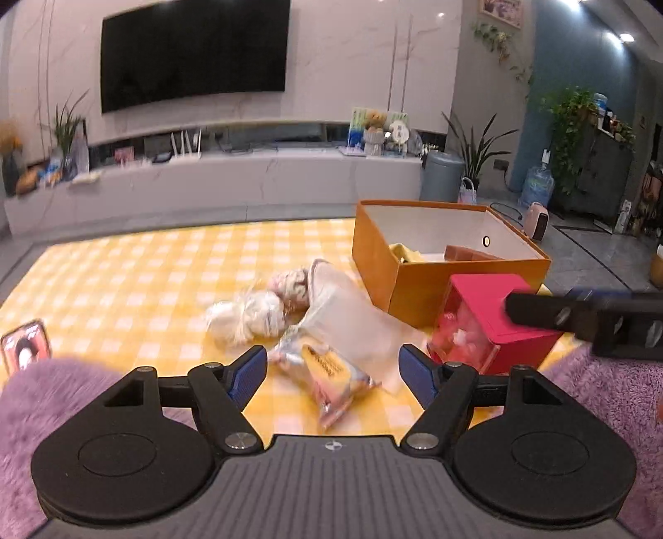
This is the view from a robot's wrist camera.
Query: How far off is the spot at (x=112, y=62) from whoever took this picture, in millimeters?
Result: The camera is 1145 mm from the spot at (x=112, y=62).
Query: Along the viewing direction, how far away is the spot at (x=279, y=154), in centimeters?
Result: Depth: 169.3 cm.
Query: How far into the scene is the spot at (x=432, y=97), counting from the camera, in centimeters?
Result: Its depth is about 177.4 cm.
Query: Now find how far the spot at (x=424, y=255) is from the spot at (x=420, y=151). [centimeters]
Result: About 159.0 cm, straight-line.
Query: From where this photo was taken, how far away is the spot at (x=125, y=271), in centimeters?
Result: About 51.3 cm from the camera.
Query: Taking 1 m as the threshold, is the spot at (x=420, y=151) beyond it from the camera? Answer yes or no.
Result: Yes.
